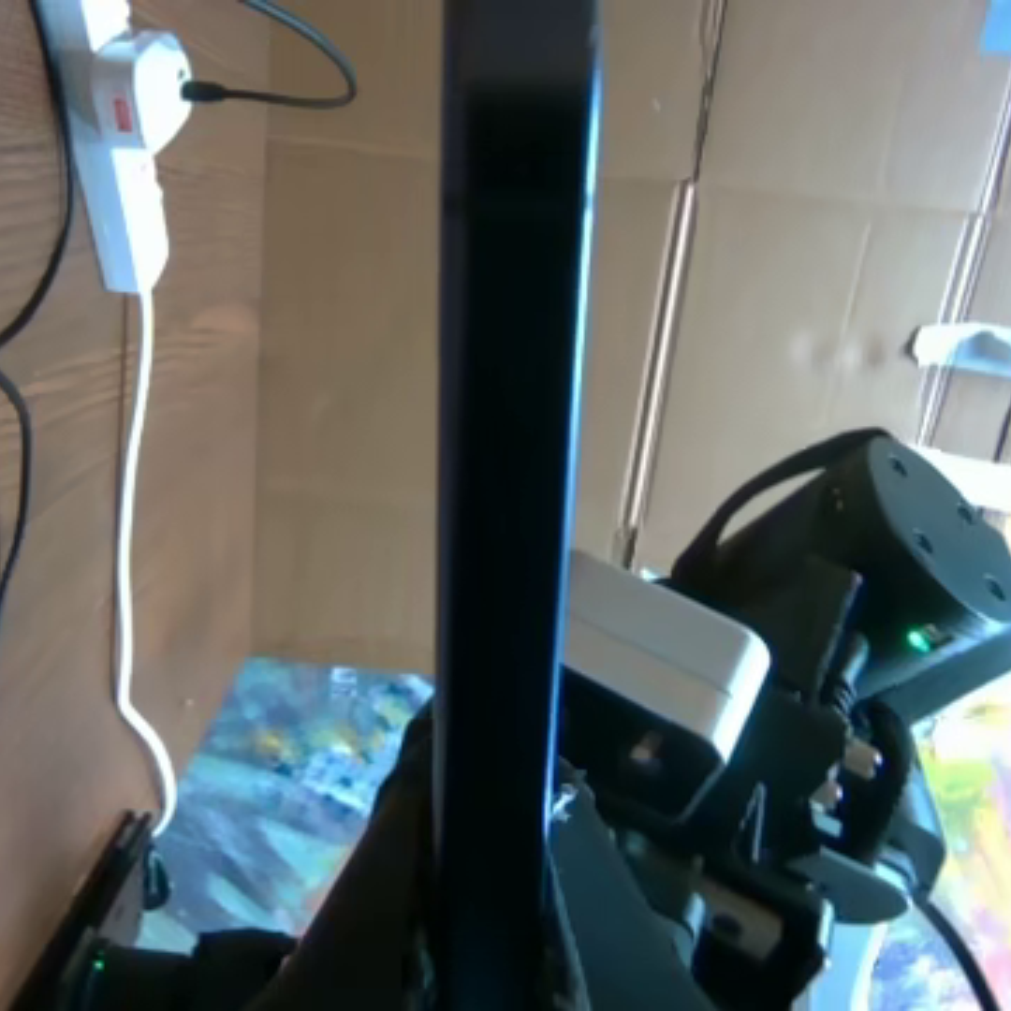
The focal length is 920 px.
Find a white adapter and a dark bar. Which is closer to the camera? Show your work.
White adapter: pixel (124, 68), depth ~ 46.3 cm
Dark bar: pixel (518, 141), depth ~ 5.2 cm
Compare the depths: 5.2 < 46.3
Closer: dark bar
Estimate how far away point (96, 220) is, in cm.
53.2
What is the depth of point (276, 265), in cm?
97.0
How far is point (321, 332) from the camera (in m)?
0.989
